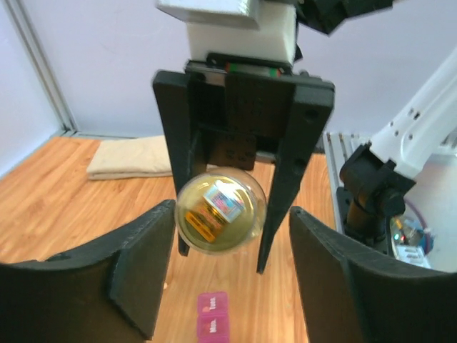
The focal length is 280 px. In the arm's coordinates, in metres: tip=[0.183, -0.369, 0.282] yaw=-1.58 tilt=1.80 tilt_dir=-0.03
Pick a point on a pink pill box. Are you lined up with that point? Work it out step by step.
Pink pill box: pixel (211, 304)
Going straight down, the gripper lands at: (231, 208)
Offset right in the picture ~ -0.042 m
Offset up in the picture ~ 0.076 m (as if seen from straight overhead; perspective puts the point's pixel below the landing spot)
Picture right, in the arm's axes = (cos(yaw), sin(yaw)) = (cos(-1.58), sin(-1.58)) = (-0.009, -1.000)
Picture up, in the arm's axes = (-sin(yaw), cos(yaw)) = (1.000, -0.009)
Move = offset right * picture right + offset up * picture up = -0.042 * (-0.009, -1.000) + 0.076 * (1.000, -0.009) = (0.076, 0.041) m
New position = tip + move = (0.183, -0.369) + (0.076, 0.041) = (0.259, -0.328) m
Distance to move = sqrt(0.076**2 + 0.041**2) = 0.086 m
Lined up (within 0.02 m)? 0.086 >= 0.02, so no
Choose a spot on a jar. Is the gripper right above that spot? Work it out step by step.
Jar: pixel (221, 205)
Going straight down, the gripper lands at: (231, 208)
Offset right in the picture ~ -0.004 m
Offset up in the picture ~ -0.010 m
Picture right, in the arm's axes = (cos(yaw), sin(yaw)) = (cos(-1.58), sin(-1.58)) = (-0.009, -1.000)
Picture up, in the arm's axes = (-sin(yaw), cos(yaw)) = (1.000, -0.009)
Move = offset right * picture right + offset up * picture up = -0.004 * (-0.009, -1.000) + (-0.010) * (1.000, -0.009) = (-0.010, 0.004) m
New position = tip + move = (0.183, -0.369) + (-0.010, 0.004) = (0.173, -0.365) m
Distance to move = sqrt((-0.010)**2 + 0.004**2) = 0.011 m
Lined up (within 0.02 m)? 0.011 < 0.02, so yes
